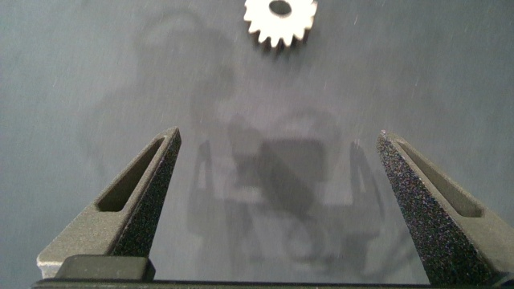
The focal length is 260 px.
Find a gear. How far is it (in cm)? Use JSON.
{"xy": [281, 18], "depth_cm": 15.6}
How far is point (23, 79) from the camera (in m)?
0.183
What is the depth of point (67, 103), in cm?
18.2
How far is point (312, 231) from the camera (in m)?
0.176
